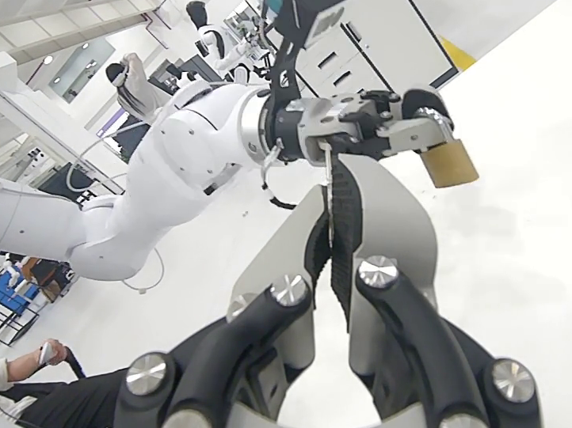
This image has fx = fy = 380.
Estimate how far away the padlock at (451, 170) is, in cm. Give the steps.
True size ≈ 3.5 cm
Edge pixels: (440, 144), (458, 185)
Size in the image = √((458 - 440)² + (185 - 144)²) = 45 px
Depth = focal length × true size / size in the image = 380 × 3.5 / 45 = 29.6 cm
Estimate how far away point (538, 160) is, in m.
0.361
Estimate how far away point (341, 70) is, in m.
2.490
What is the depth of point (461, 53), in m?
2.522
